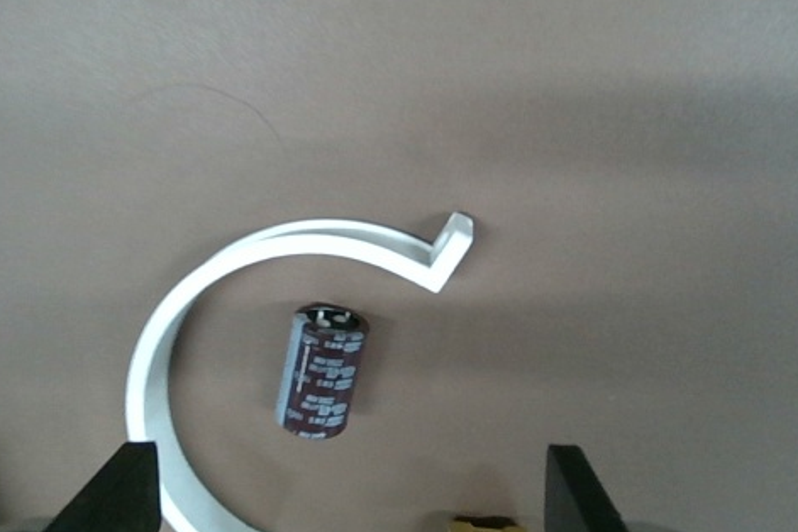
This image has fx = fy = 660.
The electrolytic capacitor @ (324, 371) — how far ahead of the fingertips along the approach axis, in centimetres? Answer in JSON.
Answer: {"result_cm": 8.6}
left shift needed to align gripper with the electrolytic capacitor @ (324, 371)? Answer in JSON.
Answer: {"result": true}
